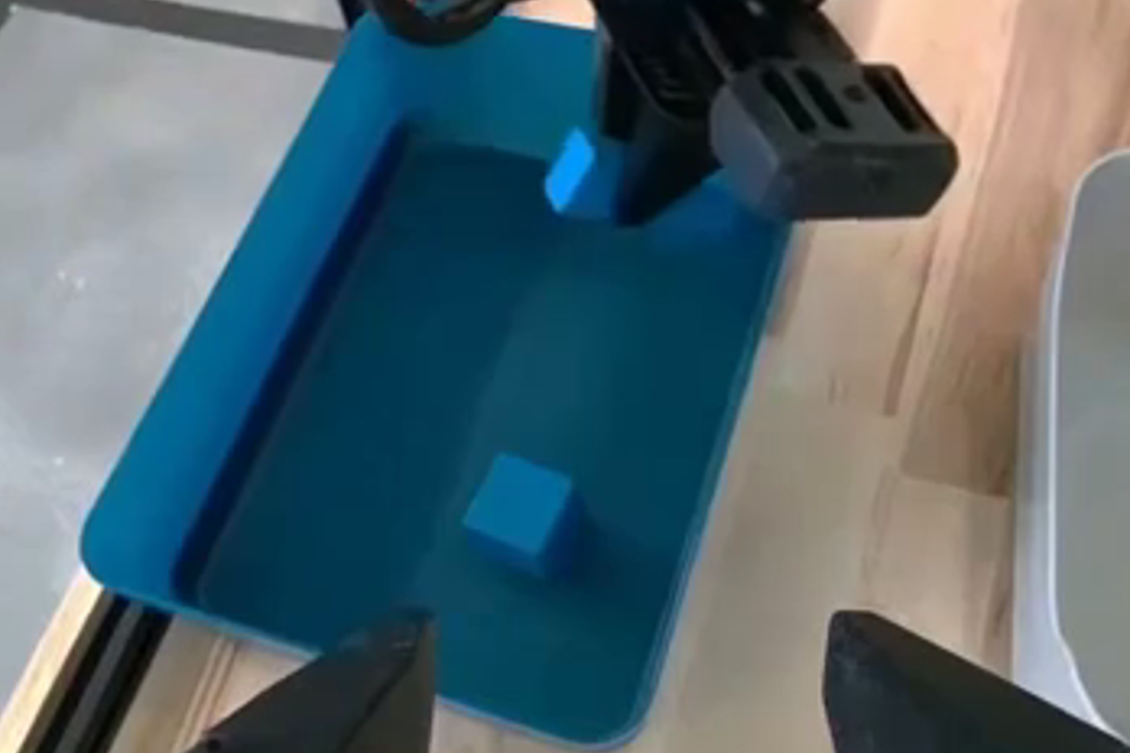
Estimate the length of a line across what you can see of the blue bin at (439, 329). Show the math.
Real size ≈ 19.0 cm
Edge pixels: (226, 270), (724, 438)
Size in pixels = √((724 − 226)² + (438 − 270)²) = 526 px
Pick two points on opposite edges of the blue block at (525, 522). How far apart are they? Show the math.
Real size ≈ 3.4 cm
Edge pixels: (508, 563), (547, 471)
Size in pixels = √((547 − 508)² + (563 − 471)²) = 100 px
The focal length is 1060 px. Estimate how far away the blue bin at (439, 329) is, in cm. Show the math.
Distance = focal length × real size ÷ size in pixels = 1060 × 19.0 ÷ 526 = 38.3 cm
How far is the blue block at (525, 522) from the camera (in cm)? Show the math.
Distance = focal length × real size ÷ size in pixels = 1060 × 3.4 ÷ 100 = 36.0 cm
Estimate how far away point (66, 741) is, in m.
0.35
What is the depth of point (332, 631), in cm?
37.3
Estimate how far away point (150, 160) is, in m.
1.60
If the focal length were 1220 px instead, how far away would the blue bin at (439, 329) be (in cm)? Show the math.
Distance = focal length × real size ÷ size in pixels = 1220 × 19.0 ÷ 526 = 44.1 cm
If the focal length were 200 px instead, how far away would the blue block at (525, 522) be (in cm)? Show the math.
Distance = focal length × real size ÷ size in pixels = 200 × 3.4 ÷ 100 = 6.8 cm
